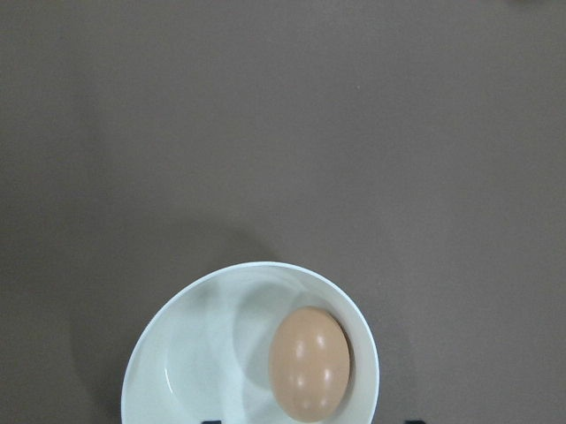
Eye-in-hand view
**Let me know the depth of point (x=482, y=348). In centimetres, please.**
approx. 26.4 centimetres

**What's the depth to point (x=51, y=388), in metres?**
approx. 0.210 metres

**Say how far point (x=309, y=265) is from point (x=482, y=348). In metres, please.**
approx. 0.127 metres

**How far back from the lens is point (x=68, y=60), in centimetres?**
approx. 20.8 centimetres

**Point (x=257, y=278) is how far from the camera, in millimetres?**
approx. 214 millimetres

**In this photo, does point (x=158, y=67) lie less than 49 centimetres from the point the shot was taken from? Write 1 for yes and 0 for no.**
1

